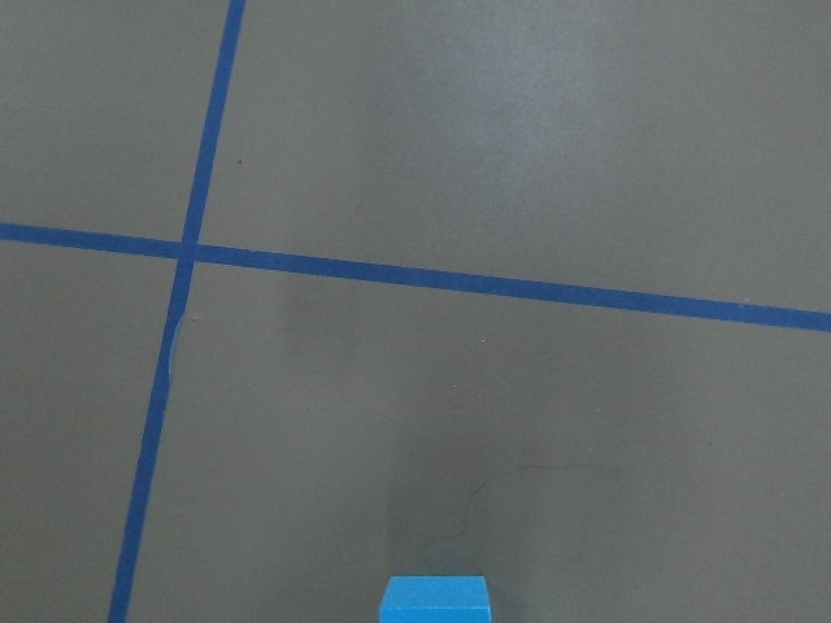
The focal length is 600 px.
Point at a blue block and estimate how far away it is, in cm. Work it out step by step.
Location: (413, 597)
Opposite edges: (383, 599), (488, 599)
Size in the image = 488 - 383 = 105 px
Actual size ≈ 4.7 cm
Depth = focal length * actual size / size in the image = 600 * 4.7 / 105 = 26.9 cm
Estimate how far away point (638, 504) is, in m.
0.309
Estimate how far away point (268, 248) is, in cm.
34.0
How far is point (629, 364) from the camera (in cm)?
32.0
